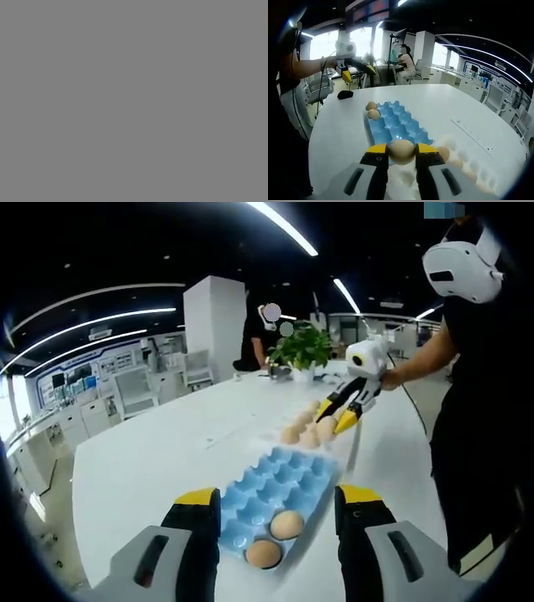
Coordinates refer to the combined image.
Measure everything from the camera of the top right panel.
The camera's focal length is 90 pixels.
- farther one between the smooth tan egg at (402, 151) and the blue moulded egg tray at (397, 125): blue moulded egg tray
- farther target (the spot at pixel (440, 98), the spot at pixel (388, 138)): spot at pixel (440, 98)
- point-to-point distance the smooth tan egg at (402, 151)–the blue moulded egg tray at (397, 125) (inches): 6.3
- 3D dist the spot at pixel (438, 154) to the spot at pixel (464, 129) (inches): 12.4
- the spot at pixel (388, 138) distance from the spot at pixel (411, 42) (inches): 205.3
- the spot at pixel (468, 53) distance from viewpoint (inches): 177.8
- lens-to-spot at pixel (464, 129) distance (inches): 11.2
